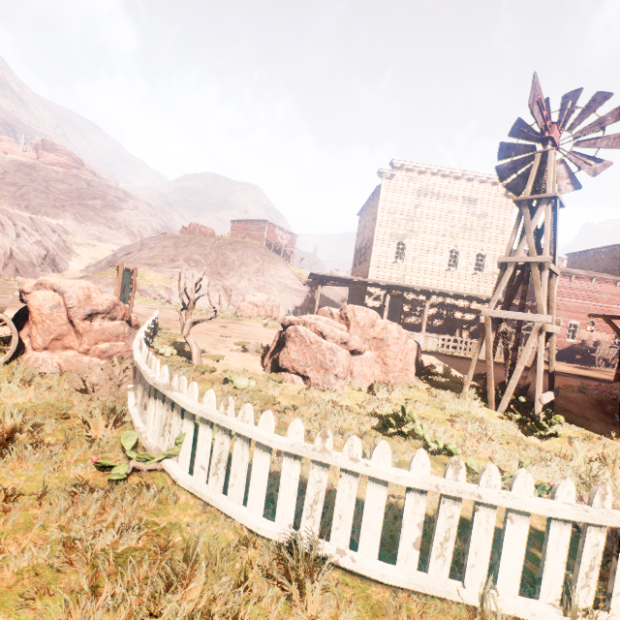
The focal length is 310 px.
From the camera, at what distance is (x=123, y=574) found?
6.82 feet

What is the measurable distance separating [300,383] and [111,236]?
6188 centimetres

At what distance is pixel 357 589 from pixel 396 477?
0.92 m

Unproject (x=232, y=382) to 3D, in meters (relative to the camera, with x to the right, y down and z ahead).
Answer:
(-1.60, 1.50, 6.43)

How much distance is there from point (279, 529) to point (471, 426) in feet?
15.1

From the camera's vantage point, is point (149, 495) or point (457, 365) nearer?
point (149, 495)

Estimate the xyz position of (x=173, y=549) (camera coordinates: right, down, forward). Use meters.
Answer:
(-1.00, 1.76, 2.27)

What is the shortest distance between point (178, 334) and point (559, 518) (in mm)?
11364

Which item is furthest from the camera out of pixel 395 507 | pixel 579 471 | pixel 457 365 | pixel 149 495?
pixel 457 365

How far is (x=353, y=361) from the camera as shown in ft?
25.8

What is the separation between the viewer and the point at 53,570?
2.05 m

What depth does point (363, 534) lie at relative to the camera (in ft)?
7.82

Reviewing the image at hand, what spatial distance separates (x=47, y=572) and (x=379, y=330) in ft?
24.8

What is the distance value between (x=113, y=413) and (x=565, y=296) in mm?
31725

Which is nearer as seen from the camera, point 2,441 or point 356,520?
point 356,520

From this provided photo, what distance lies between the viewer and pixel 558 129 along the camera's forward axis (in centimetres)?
782

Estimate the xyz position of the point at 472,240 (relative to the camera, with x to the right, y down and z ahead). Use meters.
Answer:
(11.98, -5.11, 22.89)

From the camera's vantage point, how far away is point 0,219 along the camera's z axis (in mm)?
31203

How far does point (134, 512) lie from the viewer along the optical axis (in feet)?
8.67

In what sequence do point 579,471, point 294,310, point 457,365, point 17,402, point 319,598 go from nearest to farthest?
point 319,598 → point 17,402 → point 579,471 → point 457,365 → point 294,310

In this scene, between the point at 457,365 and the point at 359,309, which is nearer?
the point at 359,309

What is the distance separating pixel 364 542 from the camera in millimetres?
2381

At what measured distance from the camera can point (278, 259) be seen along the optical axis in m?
37.0
